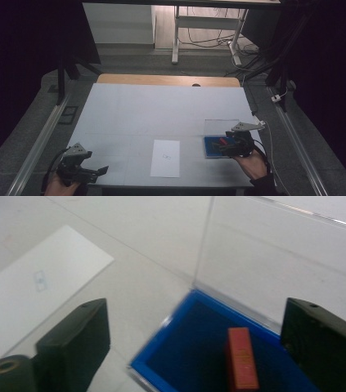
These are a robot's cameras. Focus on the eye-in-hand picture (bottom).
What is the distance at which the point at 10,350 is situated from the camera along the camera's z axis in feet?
0.66

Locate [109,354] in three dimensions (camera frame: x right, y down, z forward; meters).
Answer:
(-0.055, 0.052, 0.184)

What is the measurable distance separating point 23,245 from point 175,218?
199mm

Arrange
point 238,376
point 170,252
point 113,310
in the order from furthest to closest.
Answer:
point 170,252, point 113,310, point 238,376

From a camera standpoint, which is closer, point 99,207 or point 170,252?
point 170,252

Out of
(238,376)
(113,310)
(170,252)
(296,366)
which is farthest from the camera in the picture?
(170,252)

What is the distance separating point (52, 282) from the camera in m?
0.24

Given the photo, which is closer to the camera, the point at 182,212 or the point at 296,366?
the point at 296,366

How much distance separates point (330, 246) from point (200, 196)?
15.9 cm

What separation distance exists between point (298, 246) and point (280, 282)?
5.0 cm

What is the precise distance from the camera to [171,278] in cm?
21.6

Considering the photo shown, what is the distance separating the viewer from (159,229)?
25.7 cm

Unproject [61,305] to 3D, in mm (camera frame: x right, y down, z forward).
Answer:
(-113, 11, 219)

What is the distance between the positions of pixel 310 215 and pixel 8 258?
0.36m

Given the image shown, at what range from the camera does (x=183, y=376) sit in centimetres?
15.0

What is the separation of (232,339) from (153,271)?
0.12m

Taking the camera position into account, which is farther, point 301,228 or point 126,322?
point 301,228

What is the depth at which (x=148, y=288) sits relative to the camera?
214 millimetres

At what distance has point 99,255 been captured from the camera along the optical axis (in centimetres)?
24.8

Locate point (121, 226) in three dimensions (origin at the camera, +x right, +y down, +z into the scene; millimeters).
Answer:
(-63, -84, 270)

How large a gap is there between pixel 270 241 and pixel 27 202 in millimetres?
351

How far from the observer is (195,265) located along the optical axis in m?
0.22

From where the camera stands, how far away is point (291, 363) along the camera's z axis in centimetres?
14.5
